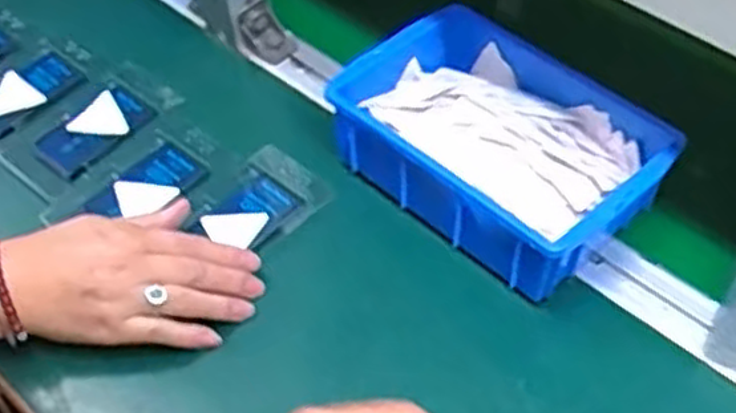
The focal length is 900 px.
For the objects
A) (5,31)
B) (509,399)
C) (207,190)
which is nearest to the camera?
(509,399)

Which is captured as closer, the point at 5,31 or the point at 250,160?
the point at 250,160

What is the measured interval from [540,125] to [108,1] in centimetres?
40.1

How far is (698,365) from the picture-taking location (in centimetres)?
53.9

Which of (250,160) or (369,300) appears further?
(250,160)

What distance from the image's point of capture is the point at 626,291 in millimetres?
579

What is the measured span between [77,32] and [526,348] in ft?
1.553

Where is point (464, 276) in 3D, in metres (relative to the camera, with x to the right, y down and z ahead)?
(0.062, 0.046, 0.581)

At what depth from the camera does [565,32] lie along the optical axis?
973mm

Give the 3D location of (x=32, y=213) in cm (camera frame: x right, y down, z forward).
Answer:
(-23.8, 0.5, 64.2)

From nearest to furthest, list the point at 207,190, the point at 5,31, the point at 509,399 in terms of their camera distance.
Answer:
the point at 509,399
the point at 207,190
the point at 5,31

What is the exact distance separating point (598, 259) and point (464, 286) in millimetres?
93

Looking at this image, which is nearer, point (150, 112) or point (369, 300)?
point (369, 300)

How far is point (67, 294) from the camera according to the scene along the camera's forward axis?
1.752 feet

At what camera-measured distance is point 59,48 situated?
726 mm

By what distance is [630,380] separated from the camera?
1.749ft

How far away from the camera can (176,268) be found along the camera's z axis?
550mm

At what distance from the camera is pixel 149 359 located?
560mm

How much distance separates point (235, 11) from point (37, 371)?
31.4 centimetres

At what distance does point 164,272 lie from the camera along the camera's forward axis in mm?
548

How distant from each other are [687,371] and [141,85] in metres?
0.445

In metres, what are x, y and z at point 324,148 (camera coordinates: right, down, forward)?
(-0.031, -0.041, 0.652)

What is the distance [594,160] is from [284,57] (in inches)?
10.61
